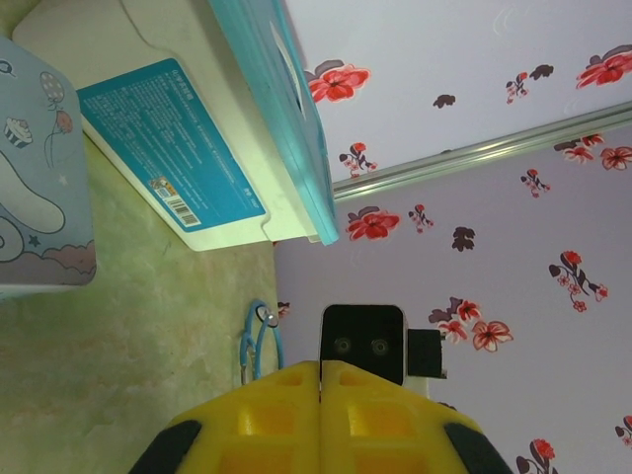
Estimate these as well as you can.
Q1. From where this photo was taken, how far away is pixel (x=300, y=27) (inches)?
A1. 22.7 in

Q2. whats closer to the camera pixel (x=278, y=179) or pixel (x=332, y=97)
A2. Pixel (x=278, y=179)

Q3. What distance is pixel (x=51, y=406) from the camera at (inches)?
A3. 9.9 in

Q4. I'm checking: pixel (x=572, y=20) further than 10 in from the camera?
A4. Yes

Q5. Looking at this photo, what's the depth of pixel (x=539, y=281) (inches)?
A5. 28.3 in

